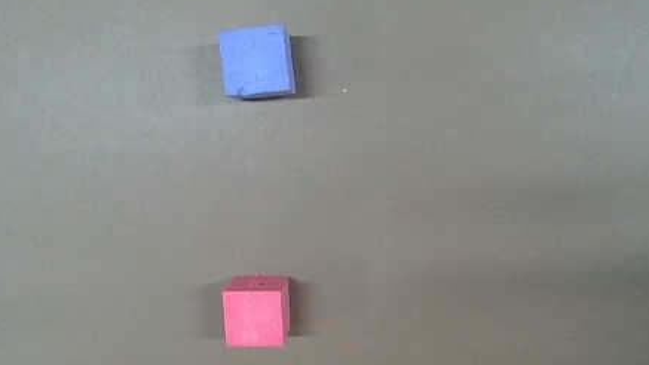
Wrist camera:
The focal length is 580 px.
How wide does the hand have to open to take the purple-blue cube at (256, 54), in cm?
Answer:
6.4 centimetres
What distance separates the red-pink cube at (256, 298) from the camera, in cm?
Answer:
57.9 centimetres
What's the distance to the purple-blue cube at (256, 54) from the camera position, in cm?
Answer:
53.0 centimetres
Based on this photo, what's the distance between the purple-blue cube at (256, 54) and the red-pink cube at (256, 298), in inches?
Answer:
9.3 inches
